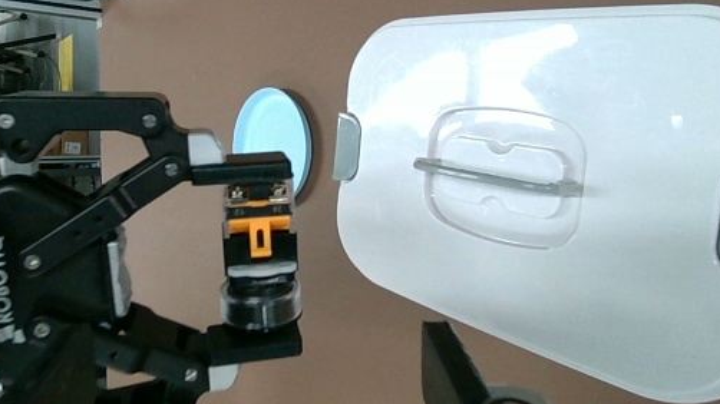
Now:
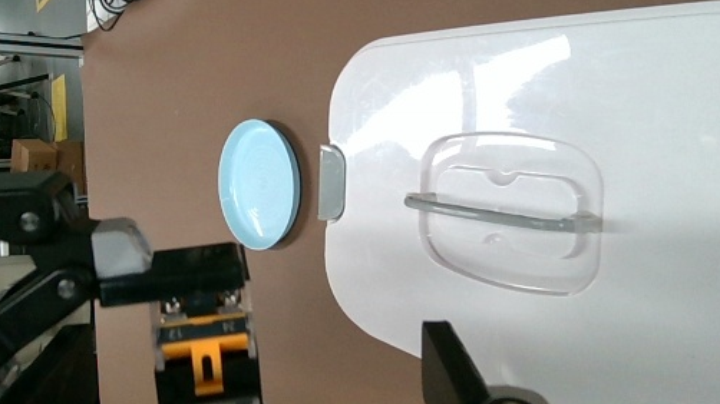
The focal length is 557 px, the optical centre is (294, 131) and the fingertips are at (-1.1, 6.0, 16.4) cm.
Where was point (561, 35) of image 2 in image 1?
[561, 25]
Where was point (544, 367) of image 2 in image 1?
[523, 309]
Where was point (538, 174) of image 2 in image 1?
[532, 145]
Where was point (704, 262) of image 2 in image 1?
[665, 224]
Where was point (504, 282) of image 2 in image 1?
[494, 238]
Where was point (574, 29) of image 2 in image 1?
[572, 21]
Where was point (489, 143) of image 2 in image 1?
[491, 117]
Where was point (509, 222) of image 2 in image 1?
[504, 185]
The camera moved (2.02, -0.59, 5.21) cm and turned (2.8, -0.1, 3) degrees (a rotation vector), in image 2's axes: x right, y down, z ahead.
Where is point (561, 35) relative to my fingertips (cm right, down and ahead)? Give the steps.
Match in image 1: (561, 25)
Lens distortion: small
With the camera's turn undone = (561, 25) rotated by (-2.8, 0.1, -3) degrees = (555, 39)
Shift in x = 555 − 561 = -6 px, too small to triangulate
Depth ≈ 32.1 cm
Right of the camera = (x − centre x) × depth ÷ focal length = (561 − 294) × 32.1 ÷ 557 = 15.4 cm
Down from the camera = (y − centre y) × depth ÷ focal length = (35 − 131) × 32.1 ÷ 557 = -5.5 cm
Offset = (right, down, depth) − fingertips = (15.4, -5.5, 32.1) − (-1.1, 6.0, 16.4) = (16.5, -11.5, 15.7) cm
Would closing now pinch that exact spot? no
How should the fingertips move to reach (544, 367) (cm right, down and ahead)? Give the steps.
Match in image 1: (523, 309)
Lens distortion: small
With the camera's turn undone = (523, 309) rotated by (-2.8, 0.1, -3) degrees = (538, 327)
Shift in y = 327 − 367 = -40 px
Pixels from centre = 327 − 131 = 196 px
Depth = (focal length × move down − pixels from centre × move ahead) ÷ shift = (557 × (-0.59) − 196 × 5.21) ÷ (-40) = (-328.63 − 1021.16) ÷ (-40) = -1349.79 ÷ (-40) = 33.7 cm
Right of the camera ≈ 15.3 cm
Down from the camera ≈ 14.5 cm
Offset = (right, down, depth) − fingertips = (15.3, 14.5, 33.7) − (-1.1, 6.0, 16.4) = (16.4, 8.5, 17.3) cm
Would closing now pinch that exact spot? no
